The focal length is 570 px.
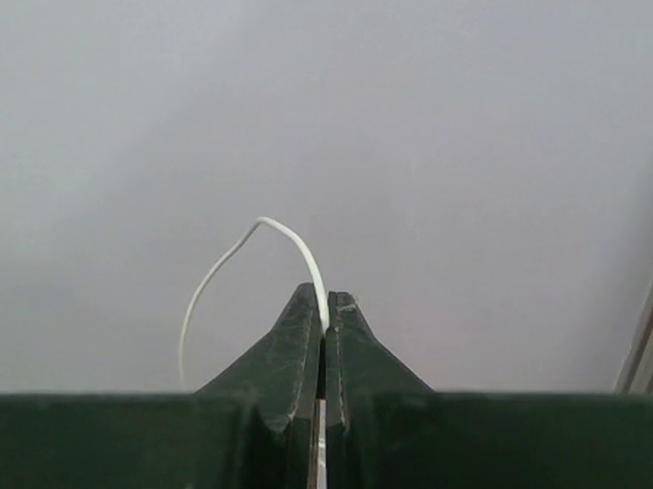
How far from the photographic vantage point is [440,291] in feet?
1.670

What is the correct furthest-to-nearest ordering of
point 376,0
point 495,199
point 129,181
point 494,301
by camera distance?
point 494,301
point 495,199
point 129,181
point 376,0

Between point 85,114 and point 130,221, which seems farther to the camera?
point 130,221

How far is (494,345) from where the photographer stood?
551 millimetres

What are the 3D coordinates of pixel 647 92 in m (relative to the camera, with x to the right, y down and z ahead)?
(0.239, -0.113, 0.418)

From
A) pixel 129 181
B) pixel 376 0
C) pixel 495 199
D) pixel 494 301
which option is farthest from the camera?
pixel 494 301

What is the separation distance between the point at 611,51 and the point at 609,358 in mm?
321

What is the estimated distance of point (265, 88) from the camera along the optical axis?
0.398 metres

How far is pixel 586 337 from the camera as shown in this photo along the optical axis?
1.826 ft

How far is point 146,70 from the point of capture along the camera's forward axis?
38.6cm

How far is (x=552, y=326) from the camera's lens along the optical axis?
1.785ft

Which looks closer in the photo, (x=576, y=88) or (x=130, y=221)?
(x=576, y=88)

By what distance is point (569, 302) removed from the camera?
52.9 cm

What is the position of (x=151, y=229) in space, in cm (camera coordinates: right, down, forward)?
(-13.8, -1.2, 45.3)

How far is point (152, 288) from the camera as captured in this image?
1.587 feet

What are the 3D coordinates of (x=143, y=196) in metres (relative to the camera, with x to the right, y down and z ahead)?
(-0.139, -0.037, 0.437)

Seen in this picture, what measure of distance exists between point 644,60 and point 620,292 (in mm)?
221

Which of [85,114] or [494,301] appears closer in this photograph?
[85,114]

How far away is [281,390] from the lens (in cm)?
8.2

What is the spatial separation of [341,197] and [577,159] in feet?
0.619

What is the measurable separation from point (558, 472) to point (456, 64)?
0.398 meters

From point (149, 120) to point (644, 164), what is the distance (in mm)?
384

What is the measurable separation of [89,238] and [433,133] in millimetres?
279
